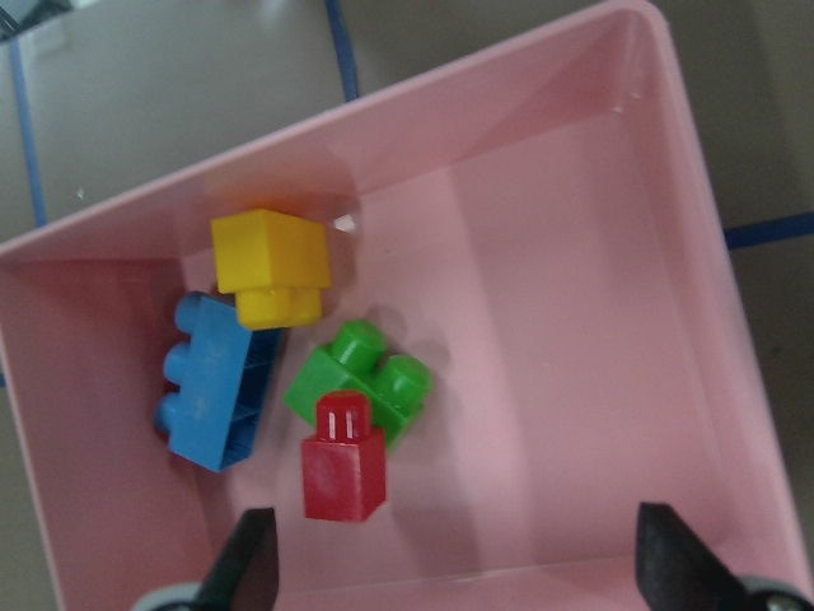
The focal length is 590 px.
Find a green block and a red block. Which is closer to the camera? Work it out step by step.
Green block: pixel (397, 387), depth ≈ 30.4 cm
Red block: pixel (344, 457), depth ≈ 27.6 cm
Comparison: 27.6 < 30.4
Closer to the camera: red block
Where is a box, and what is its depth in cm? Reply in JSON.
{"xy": [532, 248], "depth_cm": 30.8}
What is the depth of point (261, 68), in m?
0.35
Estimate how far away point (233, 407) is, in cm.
33.1
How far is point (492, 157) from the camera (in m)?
0.31
